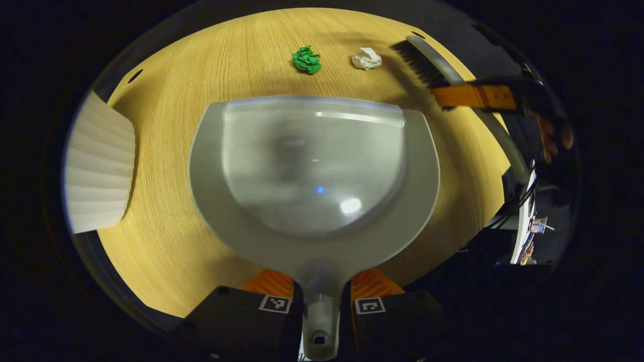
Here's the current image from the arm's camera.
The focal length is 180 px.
Please report the distance between the lens and the surface at (263, 178). [cm] 14.3
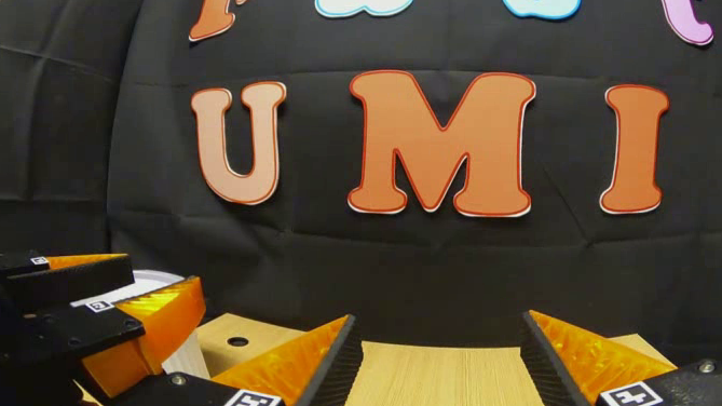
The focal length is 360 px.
Please report the distance between the lens and the surface at (302, 355). [cm] 11.3
